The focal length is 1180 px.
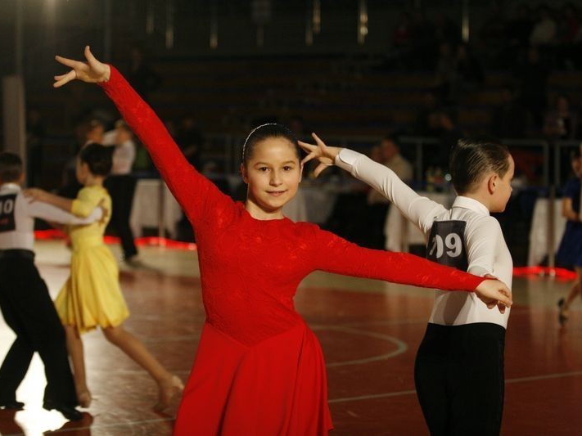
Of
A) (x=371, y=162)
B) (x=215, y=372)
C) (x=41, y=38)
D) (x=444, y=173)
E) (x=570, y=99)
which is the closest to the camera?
(x=215, y=372)

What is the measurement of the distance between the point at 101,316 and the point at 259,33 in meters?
18.7

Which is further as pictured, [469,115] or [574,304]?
[469,115]

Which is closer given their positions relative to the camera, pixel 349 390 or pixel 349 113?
pixel 349 390

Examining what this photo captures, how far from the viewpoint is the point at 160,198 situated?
17.0 metres

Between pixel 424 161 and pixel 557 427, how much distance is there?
9610 mm

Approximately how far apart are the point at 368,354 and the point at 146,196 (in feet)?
28.7

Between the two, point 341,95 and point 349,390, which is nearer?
point 349,390

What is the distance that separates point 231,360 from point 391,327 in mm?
6292

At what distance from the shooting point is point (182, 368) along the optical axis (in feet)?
27.3

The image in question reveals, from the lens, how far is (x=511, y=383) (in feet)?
26.4

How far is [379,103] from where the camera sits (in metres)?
21.7

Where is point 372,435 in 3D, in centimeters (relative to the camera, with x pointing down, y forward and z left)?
(121, 655, -45)

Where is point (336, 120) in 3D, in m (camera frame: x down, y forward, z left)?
(-1.78, 21.65, -0.82)

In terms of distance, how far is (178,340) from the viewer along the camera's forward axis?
31.2ft

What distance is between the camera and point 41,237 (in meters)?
17.6

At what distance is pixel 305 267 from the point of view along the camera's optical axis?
4.10m

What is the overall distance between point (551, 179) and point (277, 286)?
12.5 metres

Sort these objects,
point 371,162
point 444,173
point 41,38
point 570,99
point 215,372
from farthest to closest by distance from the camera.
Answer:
point 41,38 → point 570,99 → point 444,173 → point 371,162 → point 215,372

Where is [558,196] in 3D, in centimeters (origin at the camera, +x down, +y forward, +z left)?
(-26, 1424, -322)

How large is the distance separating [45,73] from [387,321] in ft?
48.4

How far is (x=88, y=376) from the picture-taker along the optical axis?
26.6 ft

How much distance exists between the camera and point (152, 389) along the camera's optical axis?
7.69m
